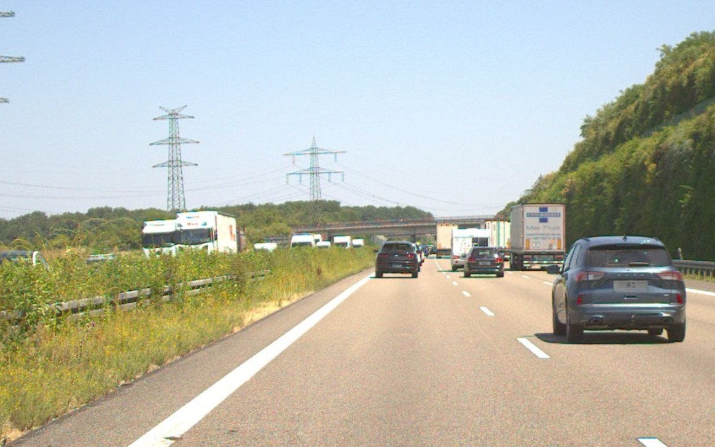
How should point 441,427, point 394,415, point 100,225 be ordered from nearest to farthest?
point 441,427 < point 394,415 < point 100,225

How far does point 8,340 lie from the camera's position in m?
22.3

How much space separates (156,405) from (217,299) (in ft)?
66.0

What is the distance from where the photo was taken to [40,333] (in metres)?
25.0

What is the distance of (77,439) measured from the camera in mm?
16442

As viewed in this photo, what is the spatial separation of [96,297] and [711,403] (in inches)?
378

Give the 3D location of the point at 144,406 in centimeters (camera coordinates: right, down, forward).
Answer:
(-199, 170, 1975)

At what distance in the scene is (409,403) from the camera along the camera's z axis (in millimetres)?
19948

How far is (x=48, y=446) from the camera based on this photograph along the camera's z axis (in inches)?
629

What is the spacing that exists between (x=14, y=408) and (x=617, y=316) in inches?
613

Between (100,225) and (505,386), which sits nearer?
(505,386)

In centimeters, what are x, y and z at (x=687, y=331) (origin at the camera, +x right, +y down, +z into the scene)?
(497, 161, 3160)

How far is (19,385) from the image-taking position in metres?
19.2

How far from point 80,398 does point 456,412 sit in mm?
3428

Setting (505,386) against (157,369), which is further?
(157,369)

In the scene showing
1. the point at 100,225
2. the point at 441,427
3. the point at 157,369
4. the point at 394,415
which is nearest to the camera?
the point at 441,427

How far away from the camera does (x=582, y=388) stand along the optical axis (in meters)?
21.8

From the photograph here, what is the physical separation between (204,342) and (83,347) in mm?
6827

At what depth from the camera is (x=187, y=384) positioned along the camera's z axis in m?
22.7

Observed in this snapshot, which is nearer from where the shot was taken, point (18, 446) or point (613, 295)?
point (18, 446)

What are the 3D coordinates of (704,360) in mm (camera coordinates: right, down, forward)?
(4432, 1738, 26779)

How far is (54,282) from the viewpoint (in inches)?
1001

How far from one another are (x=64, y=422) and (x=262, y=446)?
2808mm
